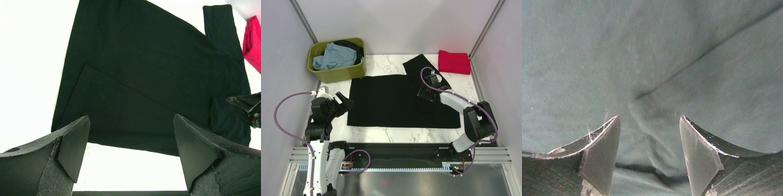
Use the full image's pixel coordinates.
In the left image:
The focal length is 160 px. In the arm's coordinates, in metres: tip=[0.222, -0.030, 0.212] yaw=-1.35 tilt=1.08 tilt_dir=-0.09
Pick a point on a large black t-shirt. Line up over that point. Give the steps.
Large black t-shirt: pixel (143, 73)
Going straight down, the gripper lands at: (84, 118)
Error right in the image ~ 0.140 m
Error up in the image ~ 0.110 m
Image right, in the arm's axes = (cos(yaw), sin(yaw)) = (cos(-1.35), sin(-1.35)) = (0.219, -0.976)
Image up, in the arm's axes = (-sin(yaw), cos(yaw)) = (0.976, 0.219)
Move = error right * image right + error up * image up = 0.140 * (0.219, -0.976) + 0.110 * (0.976, 0.219) = (0.138, -0.113) m
Goal = tip + move = (0.222, -0.030) + (0.138, -0.113) = (0.360, -0.143) m
Distance to move = sqrt(0.138**2 + (-0.113)**2) = 0.178 m
Lined up before moving (within 0.02 m)? 0.178 >= 0.02, so no
